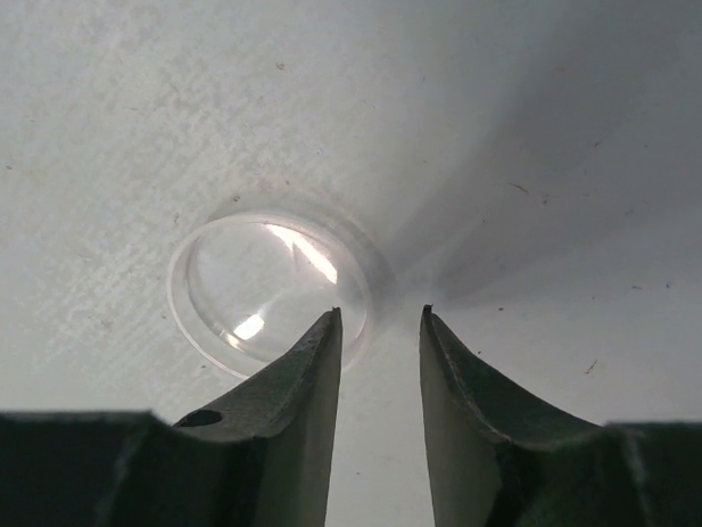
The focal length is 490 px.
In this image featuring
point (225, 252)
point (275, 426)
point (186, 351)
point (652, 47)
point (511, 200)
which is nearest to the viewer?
point (275, 426)

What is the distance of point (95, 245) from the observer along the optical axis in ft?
0.538

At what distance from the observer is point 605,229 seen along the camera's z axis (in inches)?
5.23

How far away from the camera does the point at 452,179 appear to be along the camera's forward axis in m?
0.133

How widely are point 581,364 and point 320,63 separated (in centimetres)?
12.4

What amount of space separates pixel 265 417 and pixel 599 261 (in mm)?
109

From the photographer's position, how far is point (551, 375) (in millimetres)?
162

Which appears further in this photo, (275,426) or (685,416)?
(685,416)

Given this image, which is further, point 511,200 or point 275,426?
point 511,200

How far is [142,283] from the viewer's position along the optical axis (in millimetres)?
169

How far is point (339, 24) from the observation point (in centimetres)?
11.8

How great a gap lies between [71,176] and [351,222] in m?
0.085

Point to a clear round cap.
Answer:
(266, 289)

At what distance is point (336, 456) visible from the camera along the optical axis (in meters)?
0.201

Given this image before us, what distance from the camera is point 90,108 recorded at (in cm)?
14.0

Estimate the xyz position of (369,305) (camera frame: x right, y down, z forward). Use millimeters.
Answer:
(6, 14, 159)

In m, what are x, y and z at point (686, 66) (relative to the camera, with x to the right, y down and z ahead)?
(0.079, -0.046, 0.110)

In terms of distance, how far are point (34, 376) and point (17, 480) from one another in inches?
7.99
